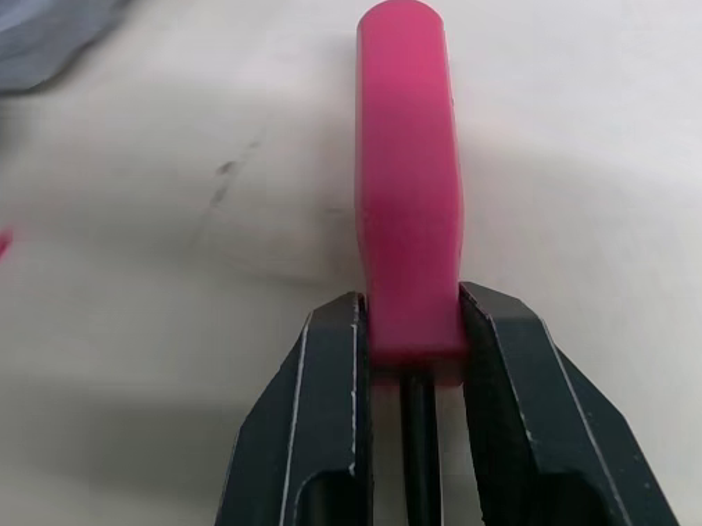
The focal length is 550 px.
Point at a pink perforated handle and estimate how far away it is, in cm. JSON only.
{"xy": [408, 201], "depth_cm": 10.0}
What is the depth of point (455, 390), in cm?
9.7
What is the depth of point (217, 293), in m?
0.110
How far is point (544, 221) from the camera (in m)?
0.124
